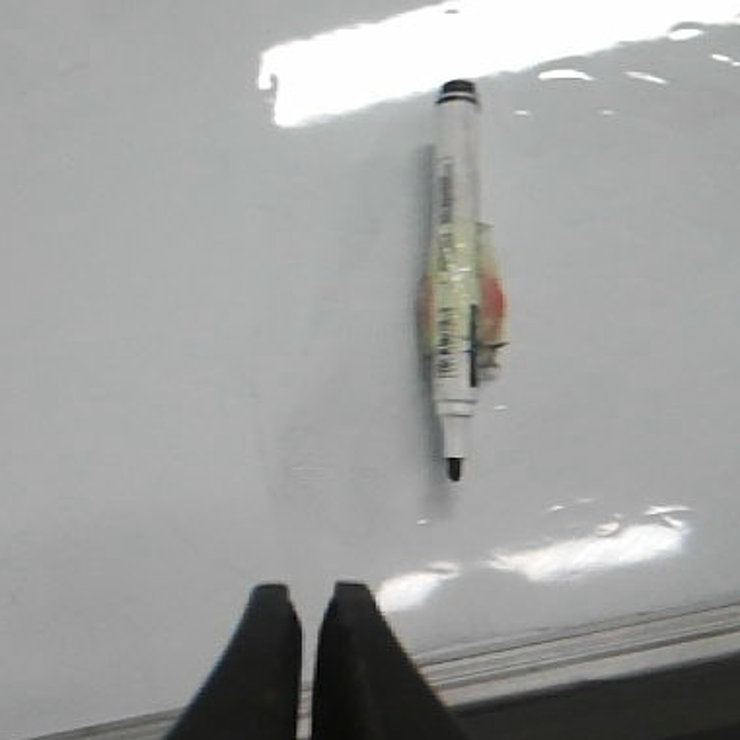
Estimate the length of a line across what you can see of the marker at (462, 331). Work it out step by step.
True span ~ 13.5 cm
Opposite edges: (462, 80), (462, 470)
Apparent span = 470 - 80 = 390 px
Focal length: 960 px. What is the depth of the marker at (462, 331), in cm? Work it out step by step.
Distance from the camera = focal length * true span / apparent span = 960 * 13.5 / 390 = 33.2 cm
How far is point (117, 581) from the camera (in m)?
0.32
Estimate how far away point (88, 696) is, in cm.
31.6
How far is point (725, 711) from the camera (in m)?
0.35
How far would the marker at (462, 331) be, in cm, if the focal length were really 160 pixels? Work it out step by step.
Distance from the camera = focal length * true span / apparent span = 160 * 13.5 / 390 = 5.5 cm
